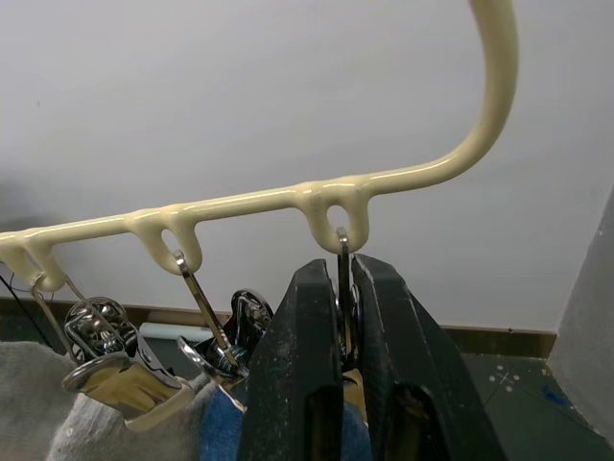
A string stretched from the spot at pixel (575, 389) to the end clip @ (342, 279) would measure 104 cm.
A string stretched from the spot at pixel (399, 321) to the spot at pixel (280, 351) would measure 2 cm.
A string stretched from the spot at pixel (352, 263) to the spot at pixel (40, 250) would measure 10 cm.
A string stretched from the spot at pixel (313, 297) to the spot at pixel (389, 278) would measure 2 cm.
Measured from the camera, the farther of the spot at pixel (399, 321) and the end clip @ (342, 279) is the end clip @ (342, 279).
